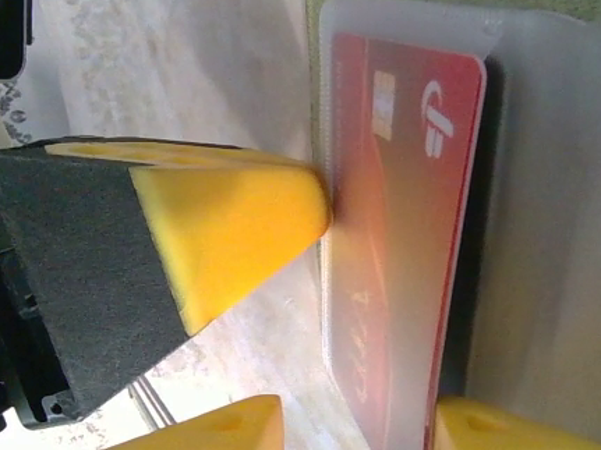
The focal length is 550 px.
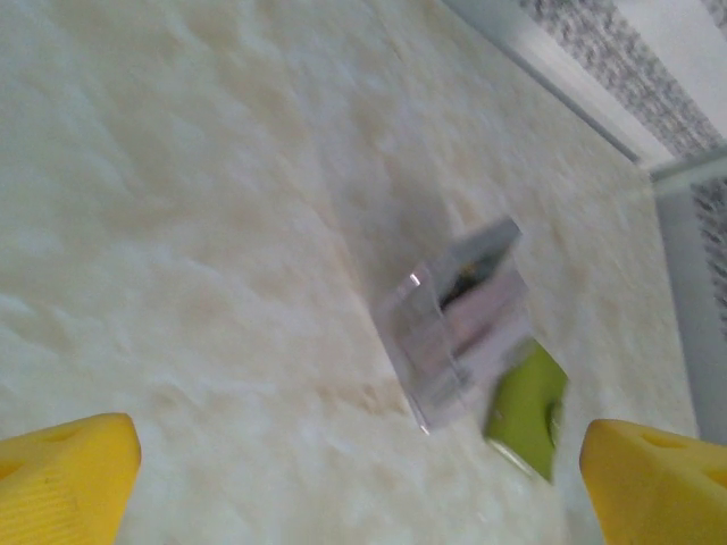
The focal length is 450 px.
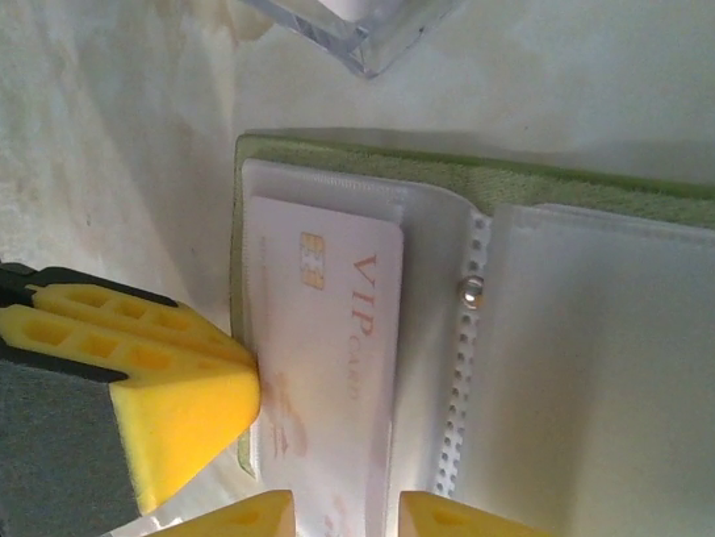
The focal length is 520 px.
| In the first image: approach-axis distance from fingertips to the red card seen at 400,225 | 17 mm. |
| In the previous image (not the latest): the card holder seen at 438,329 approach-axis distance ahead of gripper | 171 mm. |
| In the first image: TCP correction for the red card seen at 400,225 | Right 8 mm, up 29 mm. |
